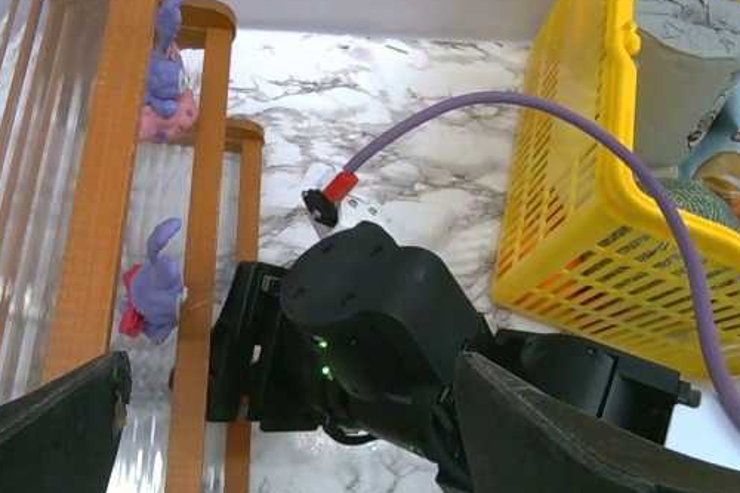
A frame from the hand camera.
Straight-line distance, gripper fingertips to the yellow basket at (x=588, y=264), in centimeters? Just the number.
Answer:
38.8
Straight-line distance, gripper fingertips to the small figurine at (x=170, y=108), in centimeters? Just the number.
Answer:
27.4
